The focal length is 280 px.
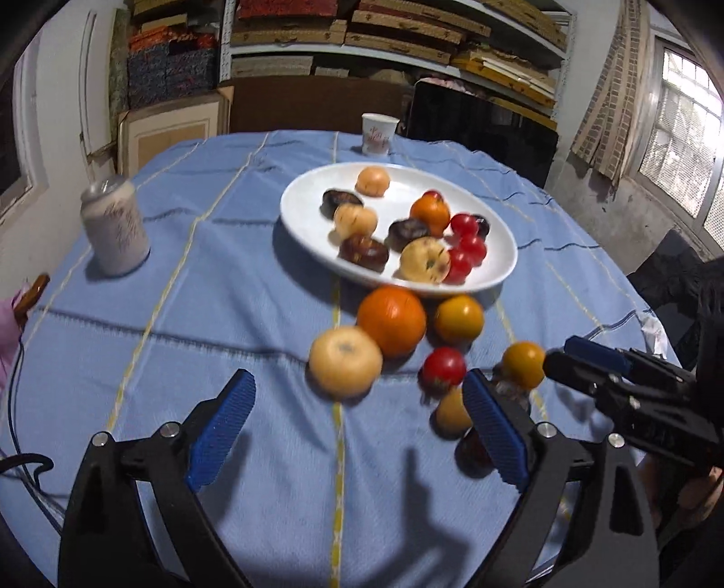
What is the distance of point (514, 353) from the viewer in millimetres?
174

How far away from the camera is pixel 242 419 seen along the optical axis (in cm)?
9.7

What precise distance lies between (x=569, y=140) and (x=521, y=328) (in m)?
1.752

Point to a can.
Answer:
(115, 226)

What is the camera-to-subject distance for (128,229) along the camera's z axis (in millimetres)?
187

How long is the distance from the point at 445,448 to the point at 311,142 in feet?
1.916

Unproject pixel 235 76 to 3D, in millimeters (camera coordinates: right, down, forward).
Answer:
(-588, -1067, 922)

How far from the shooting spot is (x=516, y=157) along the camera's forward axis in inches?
50.55

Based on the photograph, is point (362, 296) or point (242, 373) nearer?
point (242, 373)

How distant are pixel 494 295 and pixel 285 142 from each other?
501 millimetres

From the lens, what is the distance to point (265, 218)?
0.967ft

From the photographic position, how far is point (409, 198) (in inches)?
13.97

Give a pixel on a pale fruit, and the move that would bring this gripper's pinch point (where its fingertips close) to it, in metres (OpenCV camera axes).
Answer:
(346,361), offset (-0.006, 0.000, 0.022)

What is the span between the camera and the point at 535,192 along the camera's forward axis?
0.528 m

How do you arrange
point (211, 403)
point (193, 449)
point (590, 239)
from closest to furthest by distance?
point (193, 449)
point (211, 403)
point (590, 239)

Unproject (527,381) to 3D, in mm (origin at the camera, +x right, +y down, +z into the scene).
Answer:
(121, 59, 166)

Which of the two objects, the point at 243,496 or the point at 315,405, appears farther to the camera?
the point at 315,405

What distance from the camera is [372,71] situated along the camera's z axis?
1057mm

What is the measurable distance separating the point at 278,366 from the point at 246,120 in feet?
4.378
